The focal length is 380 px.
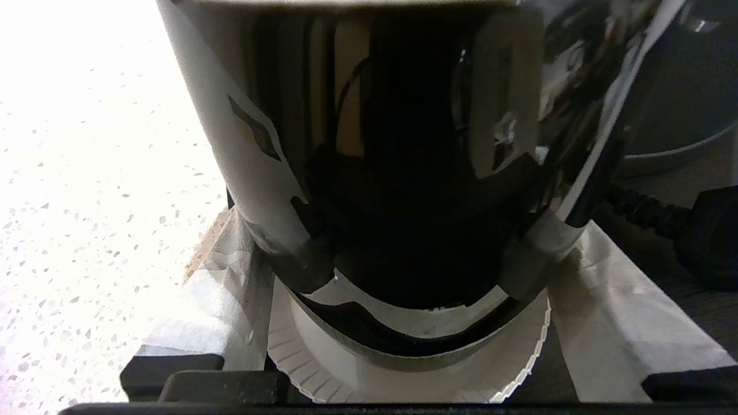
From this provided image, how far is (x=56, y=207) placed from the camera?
18.5 centimetres

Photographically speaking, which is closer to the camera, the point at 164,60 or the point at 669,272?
the point at 669,272

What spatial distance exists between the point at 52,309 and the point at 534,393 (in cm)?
20.2

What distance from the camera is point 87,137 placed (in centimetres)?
20.2

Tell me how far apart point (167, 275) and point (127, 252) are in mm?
25

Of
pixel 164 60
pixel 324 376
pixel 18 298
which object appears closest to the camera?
pixel 324 376

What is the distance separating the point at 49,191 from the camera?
0.189 metres

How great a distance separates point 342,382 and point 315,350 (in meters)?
0.015

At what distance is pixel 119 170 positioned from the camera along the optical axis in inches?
7.51

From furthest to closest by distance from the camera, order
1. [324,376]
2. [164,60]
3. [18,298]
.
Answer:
[164,60]
[18,298]
[324,376]

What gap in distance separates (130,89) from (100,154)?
0.044m

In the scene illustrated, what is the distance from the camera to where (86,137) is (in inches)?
7.96

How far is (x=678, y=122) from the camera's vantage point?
0.550 feet

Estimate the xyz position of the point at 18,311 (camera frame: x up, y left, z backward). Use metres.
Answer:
(-0.044, 0.155, -0.164)

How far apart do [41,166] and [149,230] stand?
8.1 centimetres

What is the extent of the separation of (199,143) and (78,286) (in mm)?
85

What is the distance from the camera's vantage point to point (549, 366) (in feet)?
0.440

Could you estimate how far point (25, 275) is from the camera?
171 mm

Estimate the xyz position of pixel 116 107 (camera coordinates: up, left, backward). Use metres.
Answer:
(0.059, 0.142, -0.209)

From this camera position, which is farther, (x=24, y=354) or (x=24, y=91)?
(x=24, y=91)

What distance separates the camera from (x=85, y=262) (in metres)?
0.171

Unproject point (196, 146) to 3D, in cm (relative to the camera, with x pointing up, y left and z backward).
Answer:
(3.4, 8.9, -19.3)
